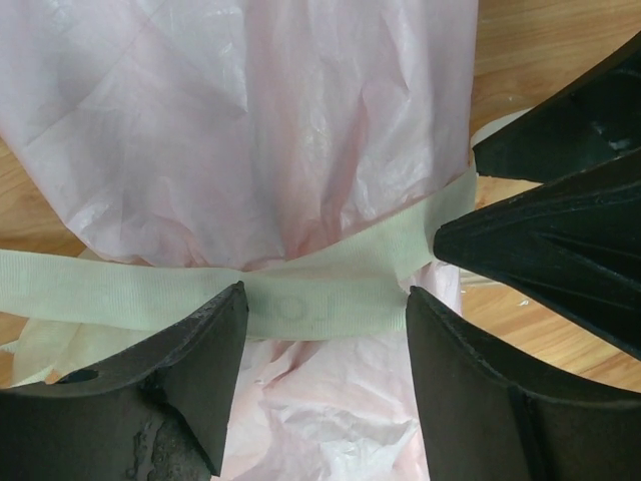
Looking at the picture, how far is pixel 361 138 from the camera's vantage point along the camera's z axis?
0.460ft

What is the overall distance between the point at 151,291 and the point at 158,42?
0.082m

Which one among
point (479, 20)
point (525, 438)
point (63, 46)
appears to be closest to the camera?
point (525, 438)

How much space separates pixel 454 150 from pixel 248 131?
73 millimetres

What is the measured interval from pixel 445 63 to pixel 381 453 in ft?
0.520

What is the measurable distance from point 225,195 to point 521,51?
17.6 cm

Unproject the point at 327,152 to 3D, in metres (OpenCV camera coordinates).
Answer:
(0.002, -0.028, 0.141)

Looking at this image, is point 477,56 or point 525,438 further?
point 477,56

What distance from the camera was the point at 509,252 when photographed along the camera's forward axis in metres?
0.136

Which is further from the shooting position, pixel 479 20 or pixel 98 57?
pixel 479 20

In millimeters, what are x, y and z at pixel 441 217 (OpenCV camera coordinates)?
(44, -8, 157)

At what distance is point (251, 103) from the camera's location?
127mm

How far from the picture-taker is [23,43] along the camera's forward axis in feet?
0.360

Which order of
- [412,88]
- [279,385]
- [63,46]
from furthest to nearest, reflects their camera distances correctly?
[279,385] > [412,88] > [63,46]

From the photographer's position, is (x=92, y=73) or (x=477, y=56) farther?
(x=477, y=56)

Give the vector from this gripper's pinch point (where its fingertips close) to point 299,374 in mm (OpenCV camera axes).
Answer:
(-10, 34, 22)

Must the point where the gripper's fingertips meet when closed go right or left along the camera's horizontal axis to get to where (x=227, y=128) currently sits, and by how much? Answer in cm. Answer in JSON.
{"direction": "left", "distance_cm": 2.9}

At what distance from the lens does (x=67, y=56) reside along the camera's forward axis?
4.46 inches

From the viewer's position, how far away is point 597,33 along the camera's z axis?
230 millimetres

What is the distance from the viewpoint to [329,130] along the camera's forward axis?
0.139 meters

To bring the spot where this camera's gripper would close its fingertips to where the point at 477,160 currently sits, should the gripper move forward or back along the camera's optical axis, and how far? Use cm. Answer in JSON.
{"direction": "forward", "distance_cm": 3.8}

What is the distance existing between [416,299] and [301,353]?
2.20 inches

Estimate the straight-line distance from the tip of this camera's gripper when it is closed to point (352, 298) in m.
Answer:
0.009

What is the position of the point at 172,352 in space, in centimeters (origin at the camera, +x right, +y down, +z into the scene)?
(-3.0, 2.3, 8.8)

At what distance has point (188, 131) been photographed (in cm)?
12.9

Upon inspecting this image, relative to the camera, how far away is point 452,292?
170 millimetres

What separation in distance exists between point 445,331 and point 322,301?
0.184 ft
